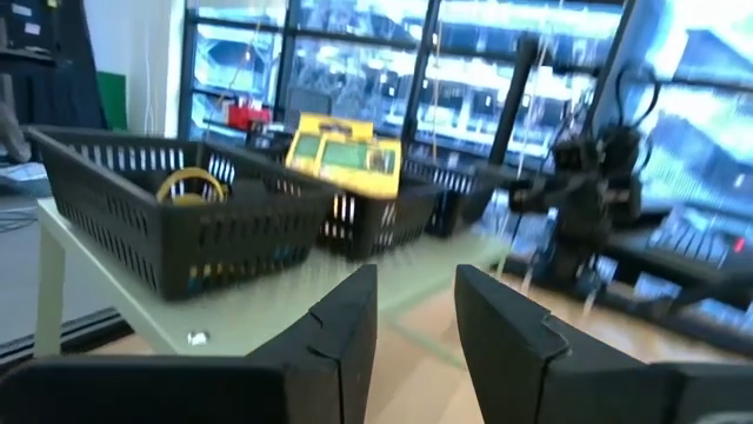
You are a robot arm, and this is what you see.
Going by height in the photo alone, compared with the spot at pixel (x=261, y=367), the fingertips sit higher.
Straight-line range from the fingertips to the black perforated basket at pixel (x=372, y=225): 14 cm.
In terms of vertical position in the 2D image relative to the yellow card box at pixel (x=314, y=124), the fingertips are further down.
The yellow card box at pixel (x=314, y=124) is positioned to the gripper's left.
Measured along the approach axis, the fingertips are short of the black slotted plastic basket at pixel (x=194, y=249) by 5 cm.
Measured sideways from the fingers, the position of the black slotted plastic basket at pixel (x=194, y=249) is 9 cm left.
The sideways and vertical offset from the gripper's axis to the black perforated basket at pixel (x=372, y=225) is 2 cm left and 4 cm down.
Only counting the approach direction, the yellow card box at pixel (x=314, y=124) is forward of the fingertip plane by 27 cm.
